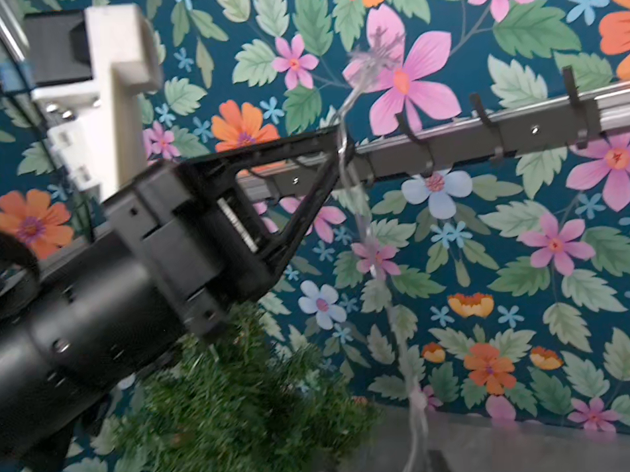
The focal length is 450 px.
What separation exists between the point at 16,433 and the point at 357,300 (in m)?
0.525

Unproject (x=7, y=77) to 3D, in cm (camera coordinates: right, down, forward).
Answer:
(-43.0, -21.2, 68.0)

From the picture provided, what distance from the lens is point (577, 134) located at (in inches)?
14.15

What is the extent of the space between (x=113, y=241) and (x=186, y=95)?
0.498 metres

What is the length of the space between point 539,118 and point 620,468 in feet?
1.323

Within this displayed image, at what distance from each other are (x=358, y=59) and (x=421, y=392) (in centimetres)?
48.2

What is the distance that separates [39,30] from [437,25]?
0.333 metres

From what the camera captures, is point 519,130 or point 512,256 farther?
point 512,256

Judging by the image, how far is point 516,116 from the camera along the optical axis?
0.388 m

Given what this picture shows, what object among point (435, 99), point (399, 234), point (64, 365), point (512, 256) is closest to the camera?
point (64, 365)

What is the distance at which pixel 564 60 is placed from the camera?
35.9 centimetres

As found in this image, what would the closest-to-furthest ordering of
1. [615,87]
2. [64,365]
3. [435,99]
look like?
[64,365]
[615,87]
[435,99]

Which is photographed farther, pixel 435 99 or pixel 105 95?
pixel 435 99

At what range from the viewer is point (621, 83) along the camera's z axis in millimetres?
342

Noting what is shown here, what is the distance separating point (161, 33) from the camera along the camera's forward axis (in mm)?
604

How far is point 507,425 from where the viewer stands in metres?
0.600

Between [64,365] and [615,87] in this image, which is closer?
[64,365]

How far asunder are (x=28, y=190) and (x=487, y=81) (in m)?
0.729

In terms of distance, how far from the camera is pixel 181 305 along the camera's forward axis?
0.175m

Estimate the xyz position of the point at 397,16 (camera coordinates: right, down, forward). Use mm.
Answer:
(85, -203, 426)

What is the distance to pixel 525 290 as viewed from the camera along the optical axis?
511 millimetres

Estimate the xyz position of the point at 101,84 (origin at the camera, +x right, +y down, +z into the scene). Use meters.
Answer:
(-0.086, -0.059, 0.192)

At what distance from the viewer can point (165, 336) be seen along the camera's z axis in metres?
0.189
